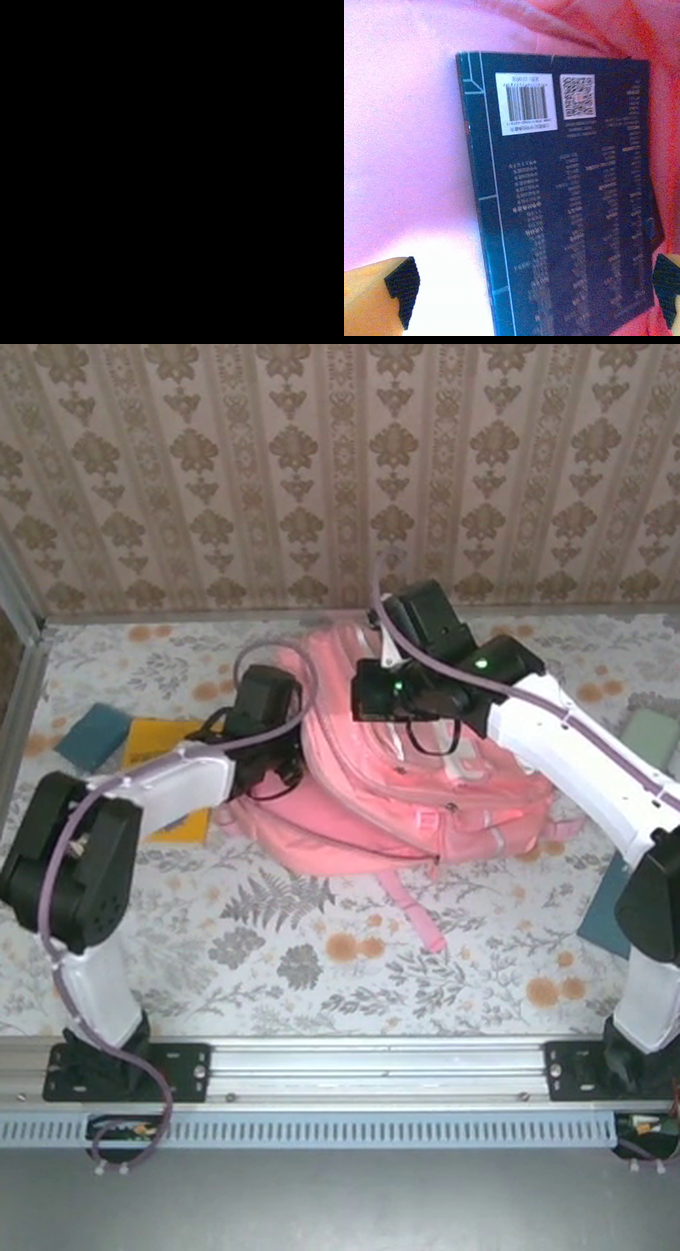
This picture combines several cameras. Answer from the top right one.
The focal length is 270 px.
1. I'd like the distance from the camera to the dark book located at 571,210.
16.5 centimeters.
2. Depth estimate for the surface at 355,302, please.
About 6.6 centimeters.
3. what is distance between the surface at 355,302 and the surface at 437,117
roughly 10.1 centimeters
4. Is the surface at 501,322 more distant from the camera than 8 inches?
no
